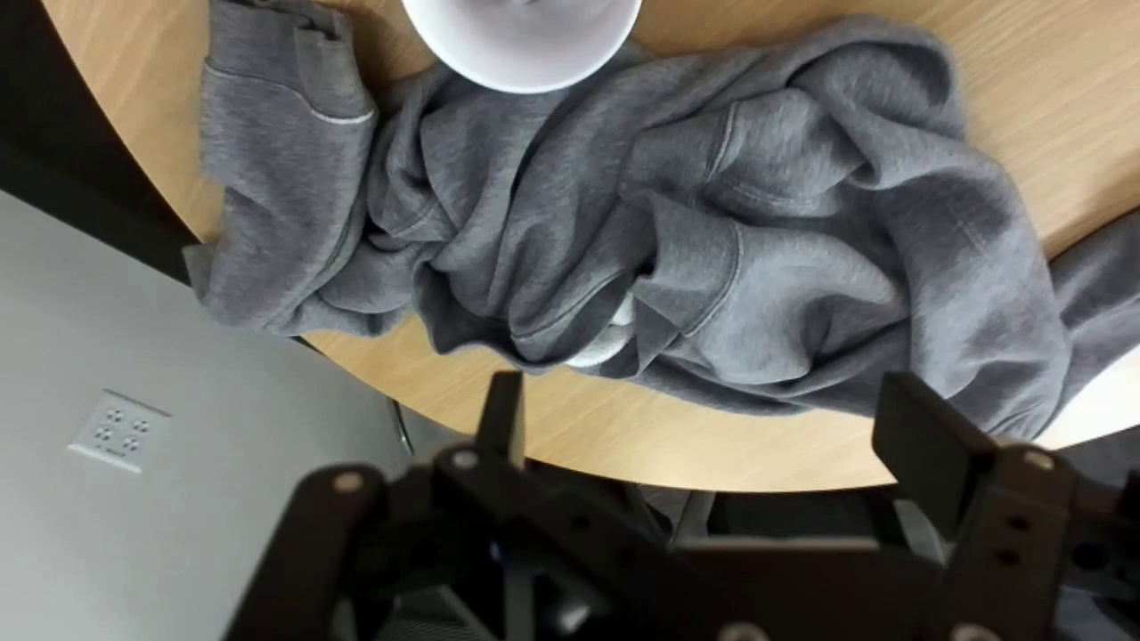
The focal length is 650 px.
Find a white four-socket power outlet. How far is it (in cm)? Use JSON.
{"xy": [125, 428], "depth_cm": 126.8}
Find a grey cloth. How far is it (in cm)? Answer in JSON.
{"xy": [726, 219], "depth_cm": 33.1}
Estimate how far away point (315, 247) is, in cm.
38.8
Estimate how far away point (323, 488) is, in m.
0.104
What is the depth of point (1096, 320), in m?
0.454
